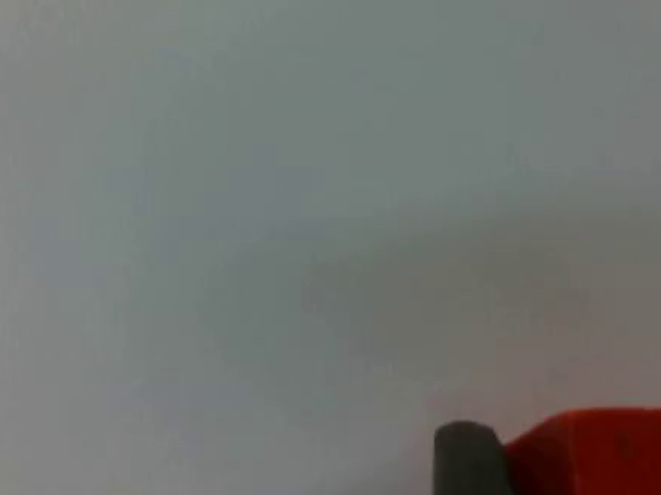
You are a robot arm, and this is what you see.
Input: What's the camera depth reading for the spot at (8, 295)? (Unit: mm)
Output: 137
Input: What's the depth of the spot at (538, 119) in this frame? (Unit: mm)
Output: 166
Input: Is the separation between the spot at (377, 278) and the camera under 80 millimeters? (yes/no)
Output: no
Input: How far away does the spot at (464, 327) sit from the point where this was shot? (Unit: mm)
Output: 148
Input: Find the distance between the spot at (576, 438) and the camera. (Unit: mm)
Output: 95
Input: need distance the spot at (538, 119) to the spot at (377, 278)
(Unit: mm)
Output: 45
